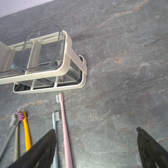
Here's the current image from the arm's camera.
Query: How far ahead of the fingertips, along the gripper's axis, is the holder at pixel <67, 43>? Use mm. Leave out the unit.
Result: 119
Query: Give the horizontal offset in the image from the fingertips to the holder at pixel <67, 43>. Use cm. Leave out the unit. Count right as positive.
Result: -5.3
